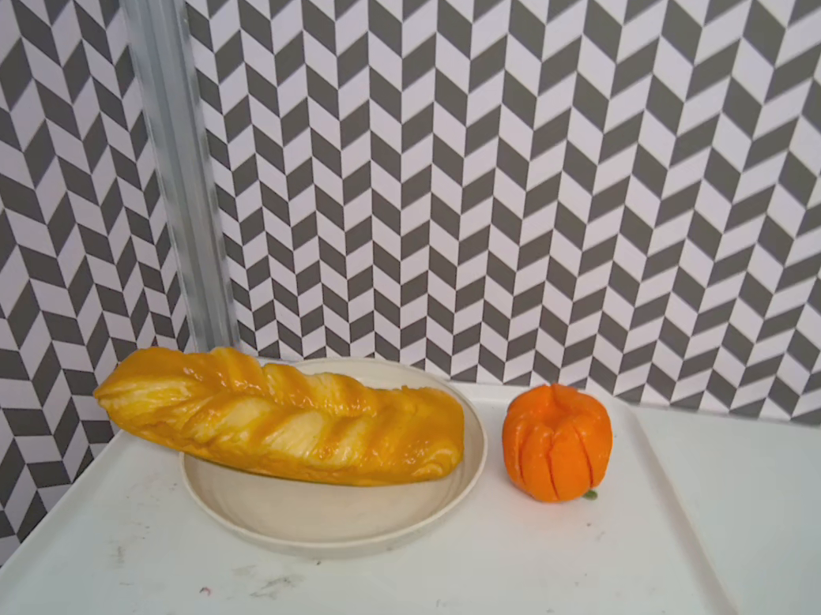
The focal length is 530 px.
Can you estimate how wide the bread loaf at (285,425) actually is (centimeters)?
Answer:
It's about 7.5 cm across.
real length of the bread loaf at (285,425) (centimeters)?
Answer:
It comes to about 23.0 cm.
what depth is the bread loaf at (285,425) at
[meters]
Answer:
It's about 0.322 m away.
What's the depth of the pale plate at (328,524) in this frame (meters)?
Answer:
The camera is 0.320 m from the pale plate at (328,524).
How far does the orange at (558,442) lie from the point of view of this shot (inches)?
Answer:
12.7 in, roughly.
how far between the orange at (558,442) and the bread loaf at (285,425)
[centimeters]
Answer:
They're about 16.6 cm apart.
